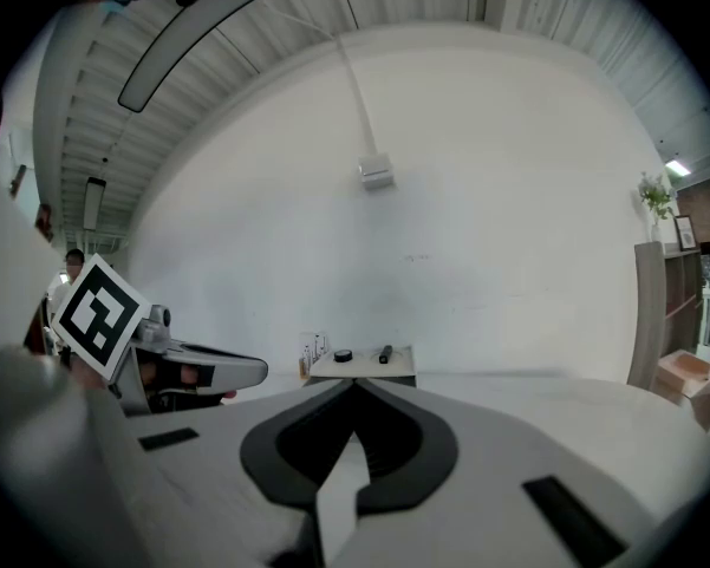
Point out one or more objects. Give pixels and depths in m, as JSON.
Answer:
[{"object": "box", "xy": [362, 366], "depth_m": 0.393}]

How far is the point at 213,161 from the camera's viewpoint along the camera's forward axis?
0.702 meters

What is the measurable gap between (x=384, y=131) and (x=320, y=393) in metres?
0.673

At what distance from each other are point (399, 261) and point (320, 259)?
0.229 m

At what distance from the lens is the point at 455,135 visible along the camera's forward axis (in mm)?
410

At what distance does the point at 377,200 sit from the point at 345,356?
1.418ft

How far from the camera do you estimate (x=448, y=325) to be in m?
0.429

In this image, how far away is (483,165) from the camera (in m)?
0.394

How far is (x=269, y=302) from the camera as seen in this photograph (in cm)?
57.6

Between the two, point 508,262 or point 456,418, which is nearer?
point 456,418

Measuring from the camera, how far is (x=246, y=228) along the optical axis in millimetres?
608

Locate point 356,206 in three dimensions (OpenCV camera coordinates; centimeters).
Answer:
(0.4, -22.5, 49.3)

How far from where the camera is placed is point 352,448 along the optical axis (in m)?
0.219

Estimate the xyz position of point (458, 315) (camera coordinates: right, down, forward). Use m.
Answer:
(0.270, 0.082, 0.422)

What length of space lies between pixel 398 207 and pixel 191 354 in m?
0.509

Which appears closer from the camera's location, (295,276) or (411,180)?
(411,180)

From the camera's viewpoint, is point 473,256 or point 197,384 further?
point 473,256

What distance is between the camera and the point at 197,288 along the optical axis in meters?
0.706
